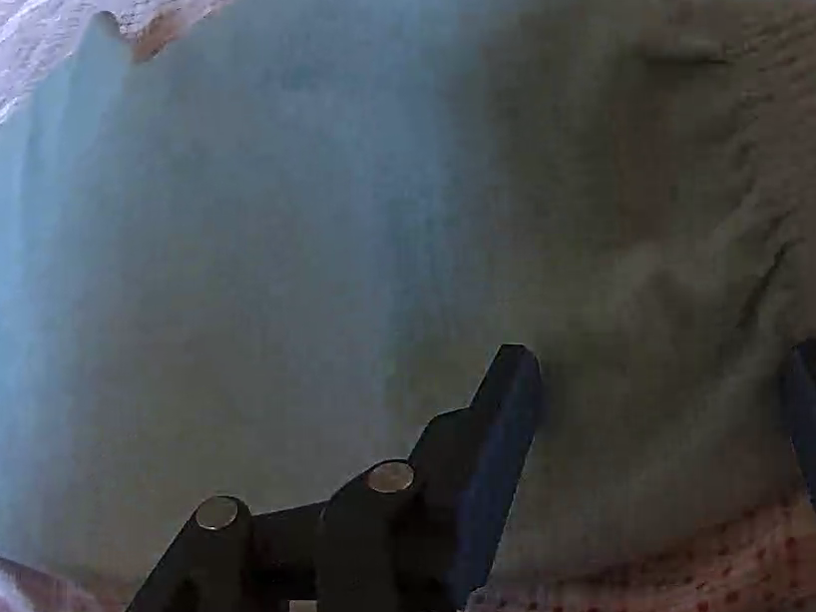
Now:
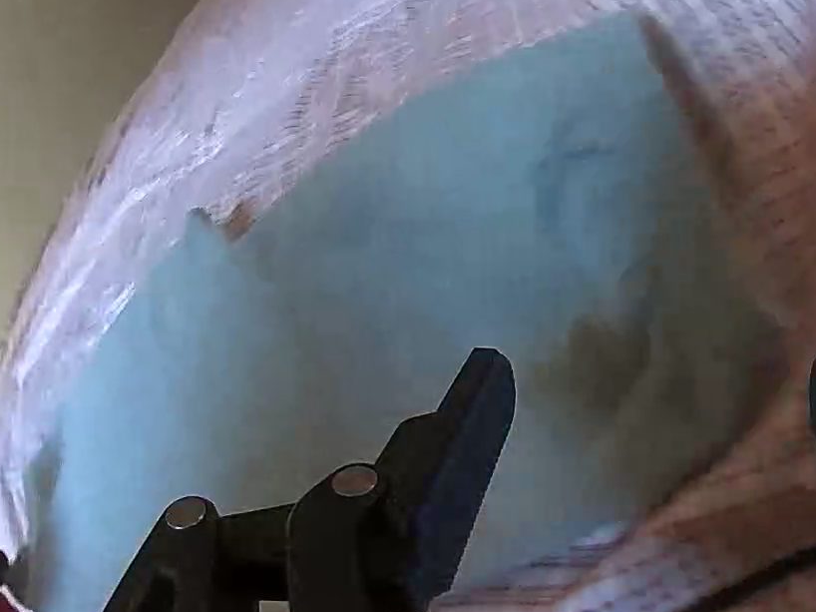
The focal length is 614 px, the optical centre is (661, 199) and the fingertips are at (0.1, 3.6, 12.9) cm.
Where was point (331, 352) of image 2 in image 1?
[251, 228]
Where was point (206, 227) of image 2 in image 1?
[111, 38]
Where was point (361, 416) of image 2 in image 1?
[293, 323]
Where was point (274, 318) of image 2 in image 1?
[180, 168]
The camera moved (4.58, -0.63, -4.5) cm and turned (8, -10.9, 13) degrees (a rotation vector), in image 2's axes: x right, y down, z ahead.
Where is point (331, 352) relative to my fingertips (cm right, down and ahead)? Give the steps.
In image 1: (251, 228)
Lens distortion: significant, but it mostly cancels in the depth
Corrected for the turn = (251, 228) rotated by (-8, 10.9, -13) degrees = (418, 380)
Disparity in x = 418 - 331 = 87 px
Pixels from centre = 418 - 661 = -243 px
Depth = (focal length * move right - pixels from centre * move ahead) / disparity = (614 * 4.58 - (-243) * (-4.5)) / 87 = (2812.12 - 1093.5) / 87 = 1718.62 / 87 = 19.8 cm
Right of the camera ~ -12.2 cm
Down from the camera ~ 5.7 cm
From the fingertips = (right, down, depth) - fingertips = (-12.2, 5.7, 19.8) - (0.1, 3.6, 12.9) = (-12.3, 2.1, 6.9) cm
Between the fingers? no
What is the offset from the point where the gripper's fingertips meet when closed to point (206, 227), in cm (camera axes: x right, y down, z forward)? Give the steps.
In image 1: (111, 38)
Lens distortion: too large to triangulate
Depth by eye ~ 24.0 cm
Right of the camera ~ -22.2 cm
Down from the camera ~ 1.4 cm
From the fingertips = (right, down, depth) - fingertips = (-22.2, 1.4, 24.0) - (0.1, 3.6, 12.9) = (-22.3, -2.2, 11.1) cm
Between the fingers? no
